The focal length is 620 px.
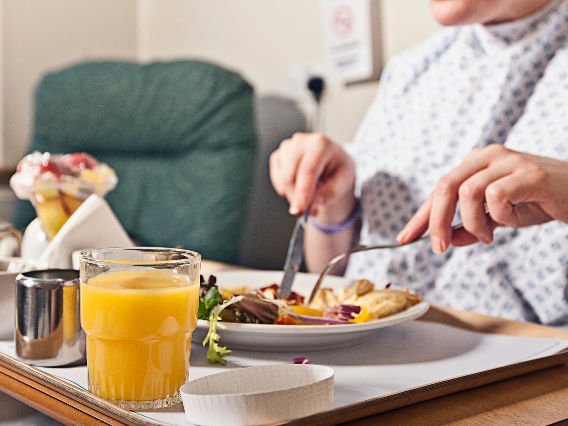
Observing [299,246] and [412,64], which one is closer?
[299,246]

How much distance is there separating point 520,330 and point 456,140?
536 mm

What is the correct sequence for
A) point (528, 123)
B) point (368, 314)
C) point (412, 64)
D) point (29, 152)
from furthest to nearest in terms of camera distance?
point (29, 152) → point (412, 64) → point (528, 123) → point (368, 314)

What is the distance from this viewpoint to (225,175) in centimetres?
212

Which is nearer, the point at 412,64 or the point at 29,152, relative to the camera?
the point at 412,64

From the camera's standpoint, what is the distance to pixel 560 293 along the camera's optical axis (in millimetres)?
1021

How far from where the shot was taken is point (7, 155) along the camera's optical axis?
2.82 meters

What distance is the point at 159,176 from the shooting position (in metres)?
2.37

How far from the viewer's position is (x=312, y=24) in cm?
221

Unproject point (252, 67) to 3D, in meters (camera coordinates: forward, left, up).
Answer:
(2.53, 0.13, 0.60)

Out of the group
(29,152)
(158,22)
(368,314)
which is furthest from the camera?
(158,22)

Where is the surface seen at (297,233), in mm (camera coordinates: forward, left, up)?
(970, -22, -32)

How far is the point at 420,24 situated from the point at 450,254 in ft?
3.01

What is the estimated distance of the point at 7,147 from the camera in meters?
2.81

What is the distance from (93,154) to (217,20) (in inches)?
31.3

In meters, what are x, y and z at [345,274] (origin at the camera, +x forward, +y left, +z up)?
(1.40, -0.14, -0.14)

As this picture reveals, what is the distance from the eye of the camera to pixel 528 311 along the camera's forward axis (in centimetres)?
108

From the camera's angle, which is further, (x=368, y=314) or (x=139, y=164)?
(x=139, y=164)

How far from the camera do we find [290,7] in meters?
2.30

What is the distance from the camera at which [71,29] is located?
2.97 meters

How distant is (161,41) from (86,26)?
0.37 m

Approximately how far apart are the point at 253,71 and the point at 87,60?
2.69ft

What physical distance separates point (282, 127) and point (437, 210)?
5.47 ft
